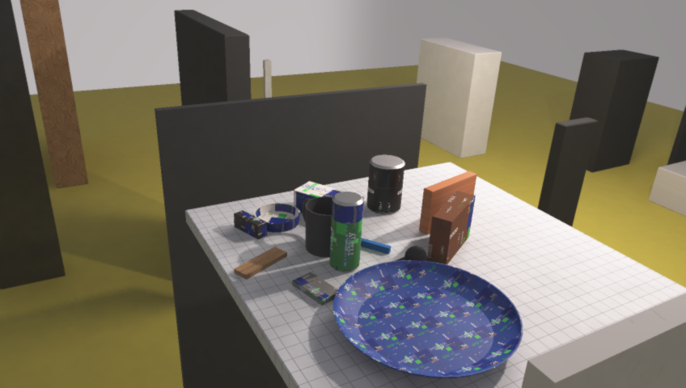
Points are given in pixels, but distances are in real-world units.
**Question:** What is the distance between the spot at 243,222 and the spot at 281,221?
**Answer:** approx. 8.2 cm

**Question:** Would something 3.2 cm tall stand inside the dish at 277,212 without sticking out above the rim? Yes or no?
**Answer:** no

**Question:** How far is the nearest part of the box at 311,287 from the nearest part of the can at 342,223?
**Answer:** approx. 4.4 cm

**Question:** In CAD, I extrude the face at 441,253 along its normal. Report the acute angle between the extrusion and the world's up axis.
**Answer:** approx. 90°

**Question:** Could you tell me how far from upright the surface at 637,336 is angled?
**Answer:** approx. 90°

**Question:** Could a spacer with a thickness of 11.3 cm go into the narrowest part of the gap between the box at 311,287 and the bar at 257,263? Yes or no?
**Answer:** no

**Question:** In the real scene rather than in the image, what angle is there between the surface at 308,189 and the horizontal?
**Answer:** approx. 1°

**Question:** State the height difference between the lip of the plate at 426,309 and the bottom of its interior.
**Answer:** approx. 2.5 cm

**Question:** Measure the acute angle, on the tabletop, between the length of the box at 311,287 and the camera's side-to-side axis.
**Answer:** approx. 46°

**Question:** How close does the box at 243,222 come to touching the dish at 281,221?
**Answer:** approx. 0.7 cm

